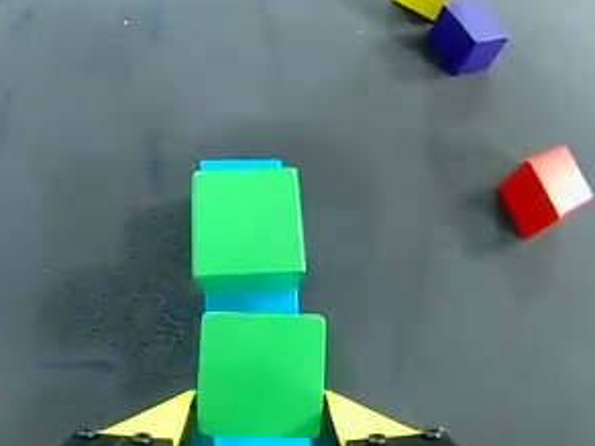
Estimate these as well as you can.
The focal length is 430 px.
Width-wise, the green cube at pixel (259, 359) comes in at three centimetres.
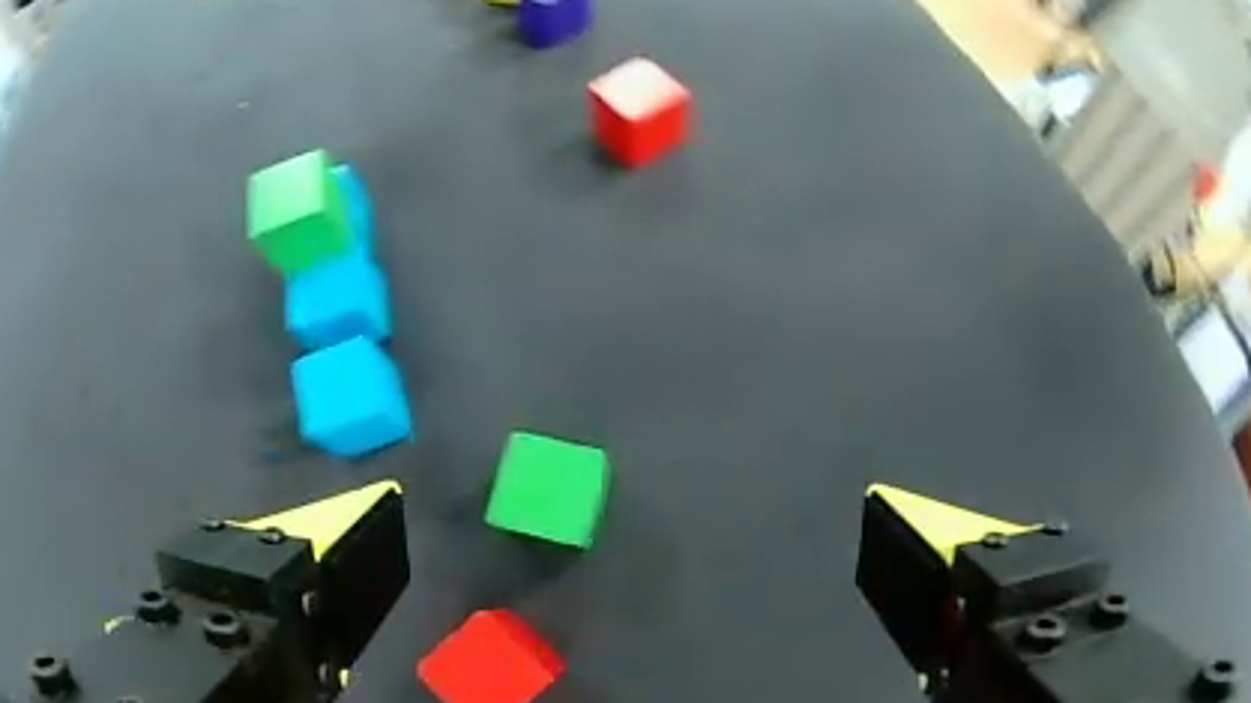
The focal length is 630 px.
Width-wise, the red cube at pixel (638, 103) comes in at four centimetres.
